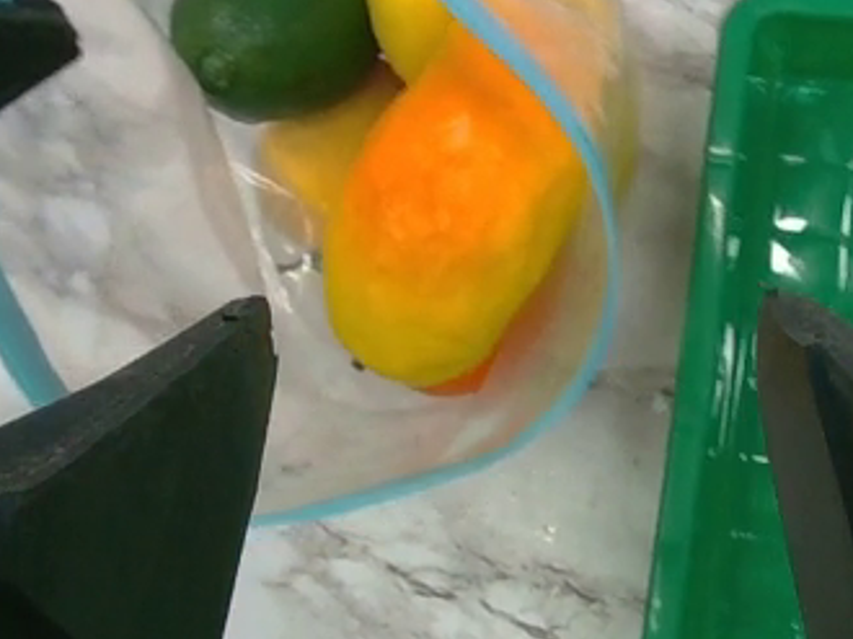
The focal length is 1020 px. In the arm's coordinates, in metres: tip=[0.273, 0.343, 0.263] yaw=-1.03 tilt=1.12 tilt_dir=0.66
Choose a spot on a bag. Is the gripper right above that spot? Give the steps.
Bag: at (104, 210)
Going straight down, the gripper lands at: (685, 383)
Offset right in the image ≈ -0.271 m
Offset up in the image ≈ 0.086 m
Image right, in the arm's axes = (cos(yaw), sin(yaw)) = (cos(-1.03), sin(-1.03)) = (0.515, -0.857)
Image up, in the arm's axes = (-sin(yaw), cos(yaw)) = (0.857, 0.515)
Move = offset right × image right + offset up × image up = -0.271 × (0.515, -0.857) + 0.086 × (0.857, 0.515) = (-0.066, 0.277) m
Goal = tip + move = (0.273, 0.343) + (-0.066, 0.277) = (0.207, 0.620) m
Distance to move = √((-0.066)² + 0.277²) = 0.285 m
Lined up (within 0.02 m)? 0.285 ≥ 0.02, so no
